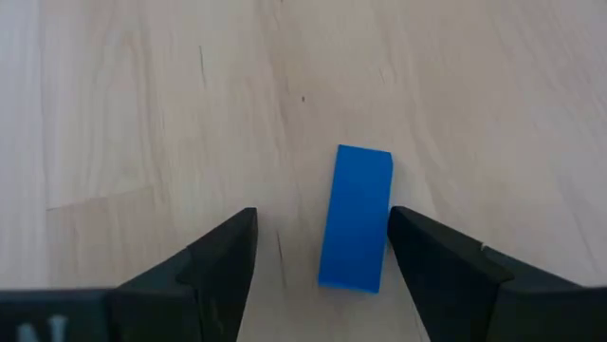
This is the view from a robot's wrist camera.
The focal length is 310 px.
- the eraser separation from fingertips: 1.1 cm
